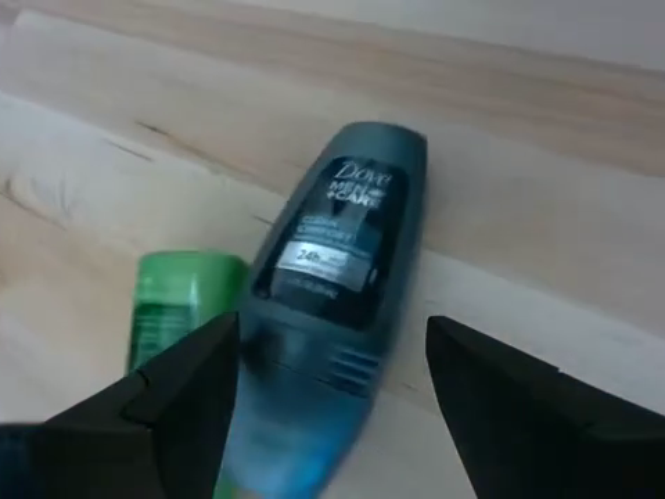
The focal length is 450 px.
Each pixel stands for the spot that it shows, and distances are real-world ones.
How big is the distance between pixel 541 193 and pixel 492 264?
0.026 metres

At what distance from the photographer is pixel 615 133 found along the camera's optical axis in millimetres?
142

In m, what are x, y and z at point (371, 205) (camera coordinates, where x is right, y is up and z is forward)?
(0.010, 0.011, 0.114)

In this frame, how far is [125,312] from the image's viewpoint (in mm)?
157

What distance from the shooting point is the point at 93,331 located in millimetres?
158

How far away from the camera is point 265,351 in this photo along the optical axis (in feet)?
0.344

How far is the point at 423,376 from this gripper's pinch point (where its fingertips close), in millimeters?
44

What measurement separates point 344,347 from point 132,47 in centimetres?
15.1

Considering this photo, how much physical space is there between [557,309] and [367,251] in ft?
0.218

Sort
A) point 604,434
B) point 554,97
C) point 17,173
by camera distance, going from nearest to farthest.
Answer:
point 604,434, point 554,97, point 17,173

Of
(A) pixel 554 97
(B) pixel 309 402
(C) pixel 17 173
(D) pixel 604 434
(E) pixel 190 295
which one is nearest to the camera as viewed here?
(D) pixel 604 434

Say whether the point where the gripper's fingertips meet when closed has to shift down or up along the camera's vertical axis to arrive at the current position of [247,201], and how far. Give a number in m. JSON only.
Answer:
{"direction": "up", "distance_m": 0.037}

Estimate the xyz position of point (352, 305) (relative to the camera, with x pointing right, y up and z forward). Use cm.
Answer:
(0.4, -1.3, 10.5)

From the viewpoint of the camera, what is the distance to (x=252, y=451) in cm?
10.4

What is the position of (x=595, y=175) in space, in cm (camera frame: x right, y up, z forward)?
(7.8, 2.2, 14.1)

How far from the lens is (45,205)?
170 mm

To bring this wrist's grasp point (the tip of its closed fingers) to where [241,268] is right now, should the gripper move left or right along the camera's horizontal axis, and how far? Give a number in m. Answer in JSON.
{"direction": "left", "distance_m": 0.028}

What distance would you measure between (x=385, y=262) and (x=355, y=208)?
0.60 inches

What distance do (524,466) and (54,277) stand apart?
6.57 inches

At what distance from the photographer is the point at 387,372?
142 millimetres

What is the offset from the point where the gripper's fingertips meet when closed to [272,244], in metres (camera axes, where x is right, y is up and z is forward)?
(-0.016, 0.022, 0.007)

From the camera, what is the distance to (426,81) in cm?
15.3

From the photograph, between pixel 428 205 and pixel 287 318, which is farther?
pixel 428 205

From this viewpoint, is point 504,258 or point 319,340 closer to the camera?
point 319,340

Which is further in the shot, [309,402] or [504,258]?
[504,258]

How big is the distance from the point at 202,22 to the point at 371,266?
0.126m

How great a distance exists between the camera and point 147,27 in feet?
0.574
